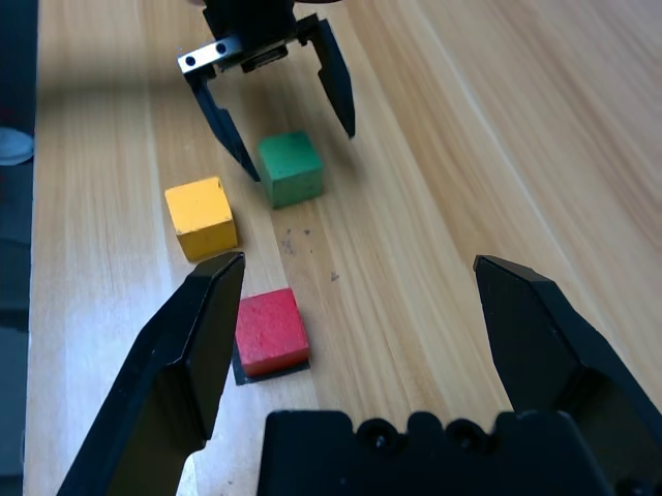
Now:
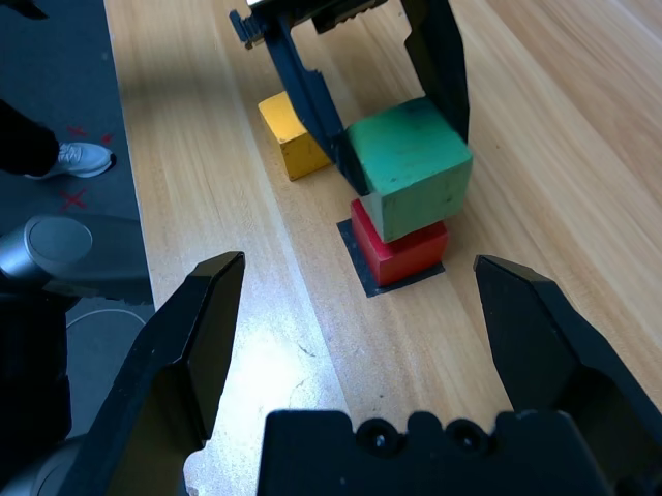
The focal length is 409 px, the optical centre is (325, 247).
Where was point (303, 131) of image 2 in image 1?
[202, 225]
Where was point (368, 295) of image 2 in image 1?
[238, 383]
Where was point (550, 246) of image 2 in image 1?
[401, 357]
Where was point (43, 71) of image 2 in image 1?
out of view
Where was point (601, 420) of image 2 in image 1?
on the gripper
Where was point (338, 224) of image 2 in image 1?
hidden
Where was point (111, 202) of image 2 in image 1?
[26, 196]
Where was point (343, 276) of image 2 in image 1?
hidden
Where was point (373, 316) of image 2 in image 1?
[238, 404]
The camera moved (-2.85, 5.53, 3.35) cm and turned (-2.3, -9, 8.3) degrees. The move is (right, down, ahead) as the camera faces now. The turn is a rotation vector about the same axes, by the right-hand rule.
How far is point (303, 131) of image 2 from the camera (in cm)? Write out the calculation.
Match in image 1: (202, 225)
Lens distortion: small
Corrected for the turn = (202, 225) rotated by (2.3, 9, -8.3) degrees = (266, 222)
Parallax in y = 222 − 131 = 91 px
Pixels from centre = 222 − 247 = -25 px
Depth = (focal length × move down − pixels from centre × move ahead) / parallax = (409 × 5.53 − (-25) × 3.35) / 91 = (2261.77 − (-83.75)) / 91 = 2345.52 / 91 = 25.8 cm
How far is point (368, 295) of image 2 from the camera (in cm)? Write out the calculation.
Match in image 1: (238, 383)
Lens distortion: small
Corrected for the turn = (238, 383) rotated by (2.3, 9, -8.3) degrees = (323, 369)
Parallax in y = 369 − 295 = 74 px
Pixels from centre = 369 − 247 = 122 px
Depth = (focal length × move down − pixels from centre × move ahead) / parallax = (409 × 5.53 − 122 × 3.35) / 74 = (2261.77 − 408.7) / 74 = 1853.07 / 74 = 25.0 cm
